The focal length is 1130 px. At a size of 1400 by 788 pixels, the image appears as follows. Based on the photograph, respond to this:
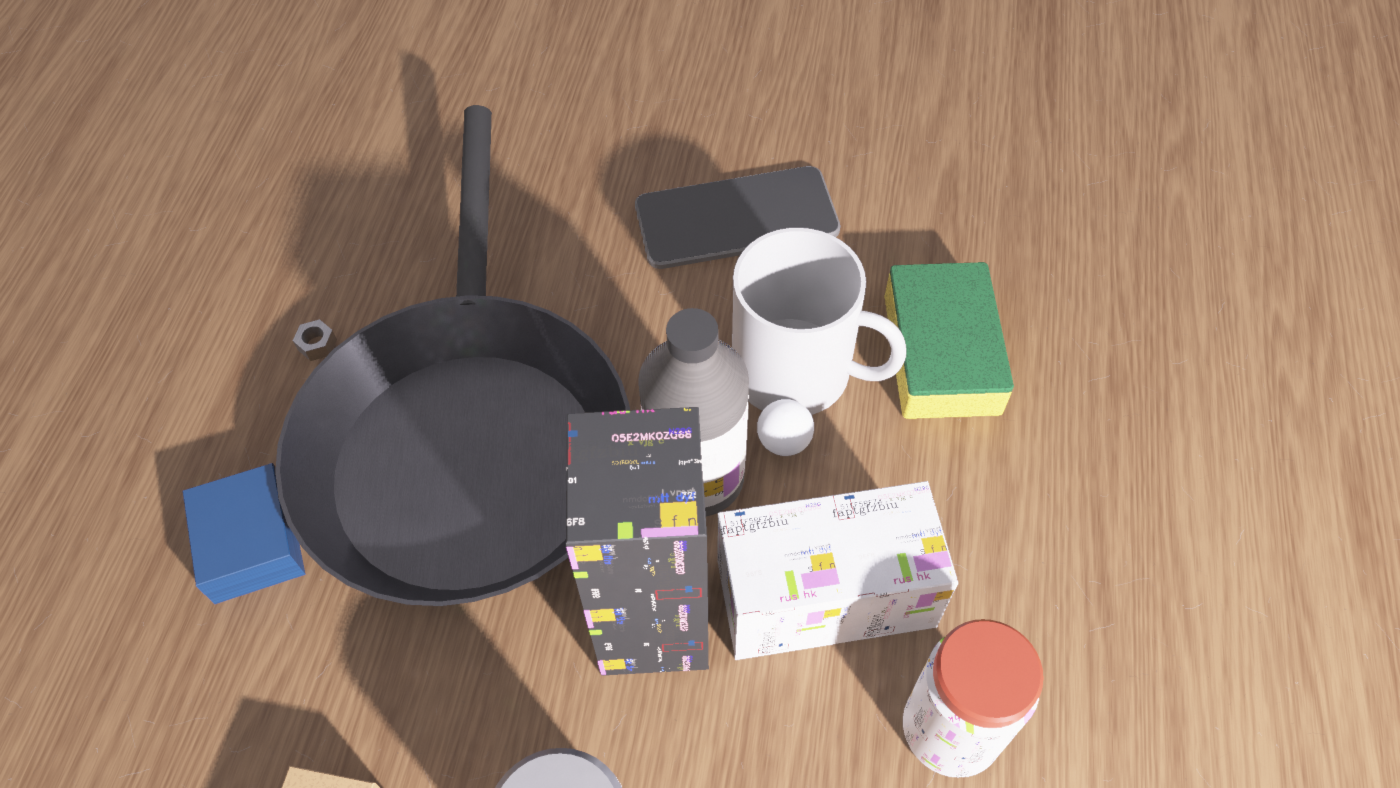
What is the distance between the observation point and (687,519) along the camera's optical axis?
1.823 feet

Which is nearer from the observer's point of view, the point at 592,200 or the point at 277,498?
the point at 277,498

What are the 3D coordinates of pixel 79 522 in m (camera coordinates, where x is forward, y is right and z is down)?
(0.787, -0.431, 0.089)

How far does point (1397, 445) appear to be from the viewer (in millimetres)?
807

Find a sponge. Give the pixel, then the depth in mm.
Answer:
(949, 340), 813 mm

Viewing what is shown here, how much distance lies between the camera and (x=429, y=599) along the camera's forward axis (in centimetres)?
71.1

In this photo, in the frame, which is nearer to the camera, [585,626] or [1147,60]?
[585,626]

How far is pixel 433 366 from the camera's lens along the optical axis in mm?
846

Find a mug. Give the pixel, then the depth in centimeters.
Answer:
[803,297], 84.0 centimeters

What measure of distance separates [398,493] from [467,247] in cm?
19.0

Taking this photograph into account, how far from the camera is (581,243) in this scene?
91.2cm

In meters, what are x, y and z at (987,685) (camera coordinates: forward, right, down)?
(0.600, 0.152, 0.155)

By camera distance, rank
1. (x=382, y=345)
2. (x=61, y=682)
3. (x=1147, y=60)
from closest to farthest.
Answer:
(x=61, y=682) < (x=382, y=345) < (x=1147, y=60)

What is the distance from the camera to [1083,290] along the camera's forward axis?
882mm

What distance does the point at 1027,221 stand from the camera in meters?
0.92

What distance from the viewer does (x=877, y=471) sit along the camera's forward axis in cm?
80.0

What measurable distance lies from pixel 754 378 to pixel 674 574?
0.24 m

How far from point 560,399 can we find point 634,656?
8.49 inches

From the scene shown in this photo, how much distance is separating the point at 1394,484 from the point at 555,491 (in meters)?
0.59
